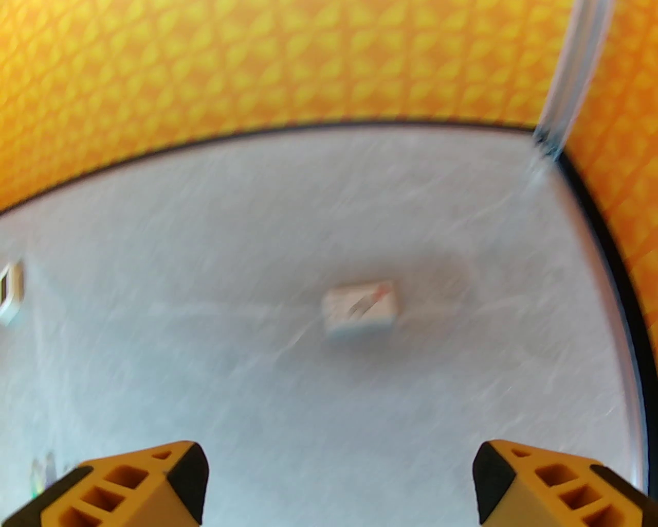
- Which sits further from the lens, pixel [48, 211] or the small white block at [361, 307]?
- pixel [48, 211]
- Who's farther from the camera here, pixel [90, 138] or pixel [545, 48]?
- pixel [90, 138]
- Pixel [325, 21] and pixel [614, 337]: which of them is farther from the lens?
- pixel [325, 21]
